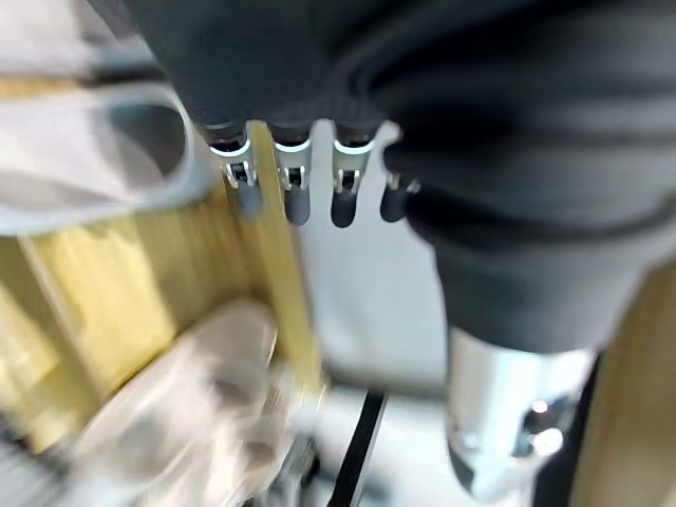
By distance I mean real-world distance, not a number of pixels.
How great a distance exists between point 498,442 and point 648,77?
82 millimetres

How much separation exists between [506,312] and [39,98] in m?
0.268

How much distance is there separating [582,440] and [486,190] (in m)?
0.221

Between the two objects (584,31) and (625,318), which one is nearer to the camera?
(584,31)

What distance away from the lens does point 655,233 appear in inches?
1.96

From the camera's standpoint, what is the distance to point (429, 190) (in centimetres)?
6.2

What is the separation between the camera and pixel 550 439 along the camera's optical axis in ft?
0.271

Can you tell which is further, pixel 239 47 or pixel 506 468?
pixel 506 468

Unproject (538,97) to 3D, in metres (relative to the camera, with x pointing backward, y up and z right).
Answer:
(-0.041, 0.022, 0.024)

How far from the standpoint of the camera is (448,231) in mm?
61

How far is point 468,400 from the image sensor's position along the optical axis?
8.1cm

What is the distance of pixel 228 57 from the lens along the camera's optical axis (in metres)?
0.053

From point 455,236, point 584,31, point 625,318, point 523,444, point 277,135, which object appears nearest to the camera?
point 584,31

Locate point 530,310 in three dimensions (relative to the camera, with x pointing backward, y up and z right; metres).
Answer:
(-0.062, -0.007, 0.035)

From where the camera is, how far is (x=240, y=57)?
0.171 ft

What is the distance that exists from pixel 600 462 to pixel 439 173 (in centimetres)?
22.1

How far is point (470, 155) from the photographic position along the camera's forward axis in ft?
0.160

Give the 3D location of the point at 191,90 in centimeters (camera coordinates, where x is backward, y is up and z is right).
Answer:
(-6.3, 3.5, -3.0)

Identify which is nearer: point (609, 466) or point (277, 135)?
point (277, 135)

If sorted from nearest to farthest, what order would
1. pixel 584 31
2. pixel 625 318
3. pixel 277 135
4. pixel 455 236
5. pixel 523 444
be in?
pixel 584 31, pixel 455 236, pixel 523 444, pixel 277 135, pixel 625 318

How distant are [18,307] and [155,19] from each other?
15.26 inches

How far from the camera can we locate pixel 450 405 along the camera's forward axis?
8.8 cm

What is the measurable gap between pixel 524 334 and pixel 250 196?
12.3 cm
